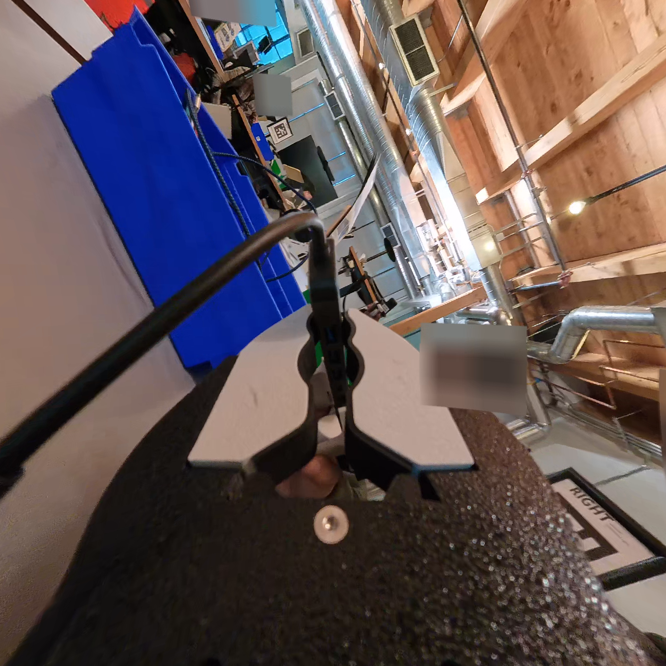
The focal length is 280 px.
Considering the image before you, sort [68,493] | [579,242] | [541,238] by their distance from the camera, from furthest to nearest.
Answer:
[541,238]
[579,242]
[68,493]

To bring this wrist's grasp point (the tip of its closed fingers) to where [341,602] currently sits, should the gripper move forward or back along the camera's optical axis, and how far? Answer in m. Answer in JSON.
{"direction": "back", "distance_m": 0.102}

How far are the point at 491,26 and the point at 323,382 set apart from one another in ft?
12.92

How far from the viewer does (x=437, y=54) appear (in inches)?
147.65

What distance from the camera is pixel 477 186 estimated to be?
3928 mm

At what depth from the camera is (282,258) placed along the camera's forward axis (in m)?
0.43

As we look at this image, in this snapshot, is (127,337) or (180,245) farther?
(180,245)

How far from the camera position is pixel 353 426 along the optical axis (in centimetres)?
7.2

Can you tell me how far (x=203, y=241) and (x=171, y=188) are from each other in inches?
2.01

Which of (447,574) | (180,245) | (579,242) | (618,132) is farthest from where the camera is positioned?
(579,242)

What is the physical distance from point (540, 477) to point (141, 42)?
1.300 ft

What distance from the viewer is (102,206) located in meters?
0.24

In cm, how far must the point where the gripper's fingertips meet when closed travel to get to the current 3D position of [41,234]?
19.3

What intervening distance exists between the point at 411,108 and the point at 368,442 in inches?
171.86

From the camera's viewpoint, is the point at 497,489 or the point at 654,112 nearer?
the point at 497,489

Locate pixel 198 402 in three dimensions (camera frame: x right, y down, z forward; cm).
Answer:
(-3.7, 1.9, 7.7)

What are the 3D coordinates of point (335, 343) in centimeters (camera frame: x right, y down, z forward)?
(0.1, 0.4, 12.0)

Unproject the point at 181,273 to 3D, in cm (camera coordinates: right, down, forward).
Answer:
(-13.0, -5.1, 24.0)

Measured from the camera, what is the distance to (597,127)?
239.1 cm

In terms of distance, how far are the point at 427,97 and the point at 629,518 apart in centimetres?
410.1

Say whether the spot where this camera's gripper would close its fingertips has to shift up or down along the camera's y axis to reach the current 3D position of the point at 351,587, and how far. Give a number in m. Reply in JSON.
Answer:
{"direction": "down", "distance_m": 0.049}

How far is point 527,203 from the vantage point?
11.408ft

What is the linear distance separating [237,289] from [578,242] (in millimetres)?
4045

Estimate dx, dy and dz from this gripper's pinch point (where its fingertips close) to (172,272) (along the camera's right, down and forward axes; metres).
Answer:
(-0.138, -0.042, 0.098)

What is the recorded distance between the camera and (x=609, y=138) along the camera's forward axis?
234.4 cm

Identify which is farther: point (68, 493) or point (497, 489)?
point (68, 493)

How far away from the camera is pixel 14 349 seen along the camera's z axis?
5.37 inches
